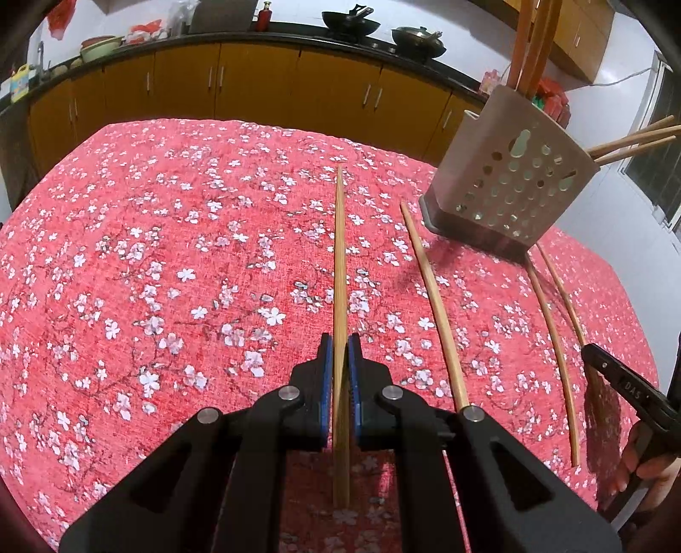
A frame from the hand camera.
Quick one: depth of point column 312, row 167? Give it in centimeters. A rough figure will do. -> 24 cm
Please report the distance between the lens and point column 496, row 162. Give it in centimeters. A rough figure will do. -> 16 cm
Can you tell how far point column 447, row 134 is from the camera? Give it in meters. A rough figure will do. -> 1.17 m
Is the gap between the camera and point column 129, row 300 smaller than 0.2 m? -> Yes
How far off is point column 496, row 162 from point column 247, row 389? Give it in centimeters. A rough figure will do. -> 22 cm
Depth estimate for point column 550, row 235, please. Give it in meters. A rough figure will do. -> 0.34 m
